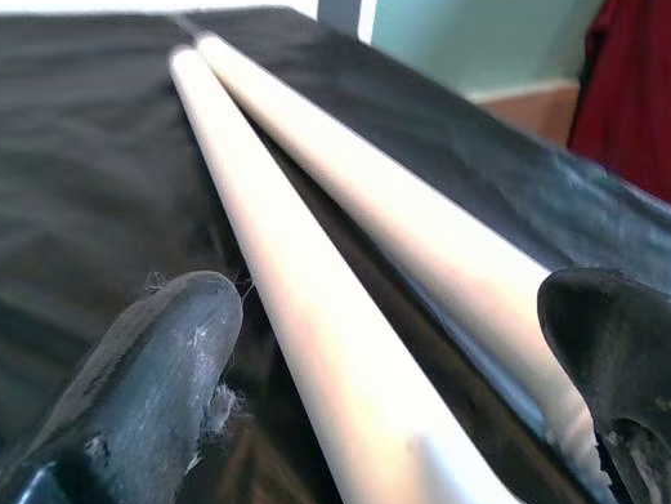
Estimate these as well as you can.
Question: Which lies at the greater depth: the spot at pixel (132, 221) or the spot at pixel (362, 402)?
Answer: the spot at pixel (132, 221)

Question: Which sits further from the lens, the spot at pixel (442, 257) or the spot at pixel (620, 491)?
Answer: the spot at pixel (442, 257)

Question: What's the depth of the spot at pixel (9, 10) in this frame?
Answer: 516 mm

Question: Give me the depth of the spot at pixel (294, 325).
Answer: 167 mm

